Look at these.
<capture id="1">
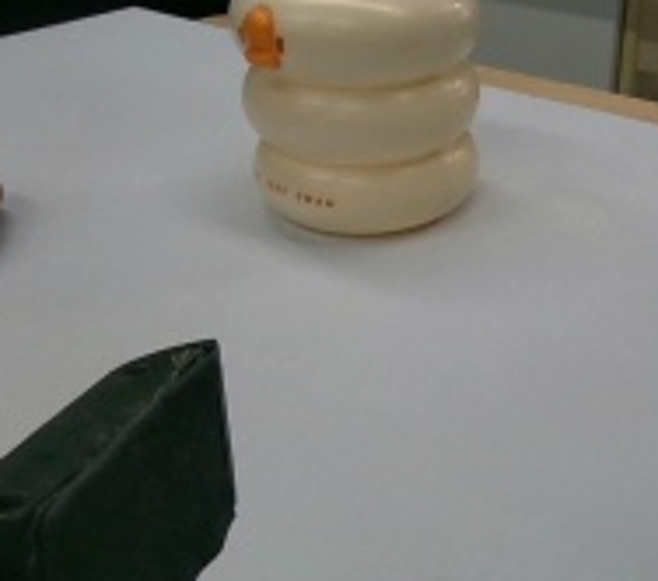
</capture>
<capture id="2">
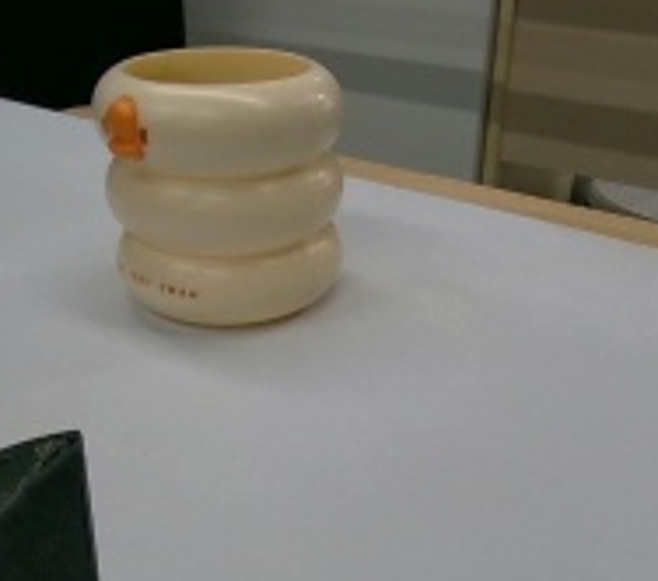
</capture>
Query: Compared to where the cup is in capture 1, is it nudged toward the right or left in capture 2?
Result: left
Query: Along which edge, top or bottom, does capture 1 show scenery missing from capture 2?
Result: bottom
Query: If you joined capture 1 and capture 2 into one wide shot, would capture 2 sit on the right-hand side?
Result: yes
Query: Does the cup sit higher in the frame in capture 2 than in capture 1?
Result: no
